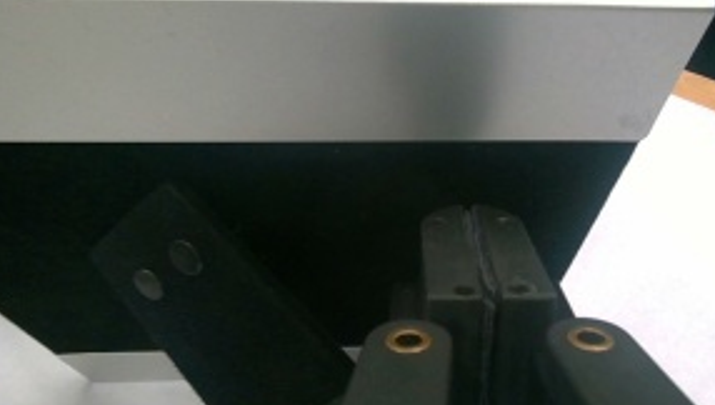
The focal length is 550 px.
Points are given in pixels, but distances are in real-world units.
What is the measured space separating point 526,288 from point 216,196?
7.6 cm

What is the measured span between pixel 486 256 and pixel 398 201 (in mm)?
24

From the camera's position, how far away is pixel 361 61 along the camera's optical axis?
9.8 cm

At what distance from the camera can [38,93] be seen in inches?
4.15

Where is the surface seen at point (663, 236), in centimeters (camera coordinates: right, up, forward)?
(15.2, -1.7, 25.4)

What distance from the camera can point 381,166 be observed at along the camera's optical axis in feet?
0.319

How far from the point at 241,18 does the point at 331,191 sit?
33 millimetres

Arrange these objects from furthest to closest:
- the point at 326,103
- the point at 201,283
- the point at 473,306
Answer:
1. the point at 201,283
2. the point at 326,103
3. the point at 473,306

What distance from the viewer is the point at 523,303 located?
0.072 metres

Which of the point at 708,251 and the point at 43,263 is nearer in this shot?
the point at 43,263

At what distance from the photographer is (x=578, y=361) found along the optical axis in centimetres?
6.1

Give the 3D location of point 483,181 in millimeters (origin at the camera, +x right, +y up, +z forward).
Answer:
(24, 4, 101)

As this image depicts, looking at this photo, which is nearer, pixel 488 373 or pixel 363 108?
pixel 488 373

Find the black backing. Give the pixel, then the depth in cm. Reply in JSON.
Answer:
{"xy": [203, 288], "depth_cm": 12.7}

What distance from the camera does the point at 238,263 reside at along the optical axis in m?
0.121

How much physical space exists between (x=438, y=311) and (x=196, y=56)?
2.40 inches

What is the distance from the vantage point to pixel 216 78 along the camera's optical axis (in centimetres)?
10.2

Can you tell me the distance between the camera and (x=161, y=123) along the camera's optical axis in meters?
0.110
